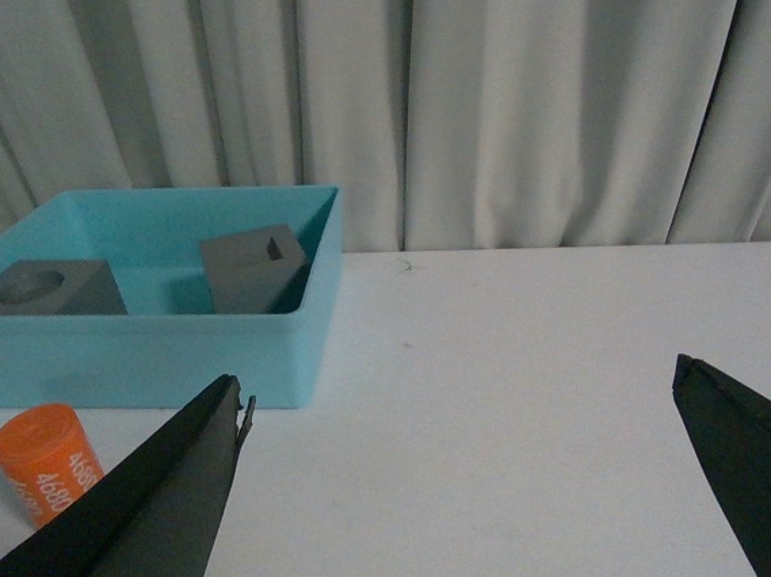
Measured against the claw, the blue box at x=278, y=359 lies left.
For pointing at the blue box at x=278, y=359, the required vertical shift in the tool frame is down.
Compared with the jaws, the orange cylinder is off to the left.
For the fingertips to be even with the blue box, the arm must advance 24 cm.
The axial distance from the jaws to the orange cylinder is 14 cm.
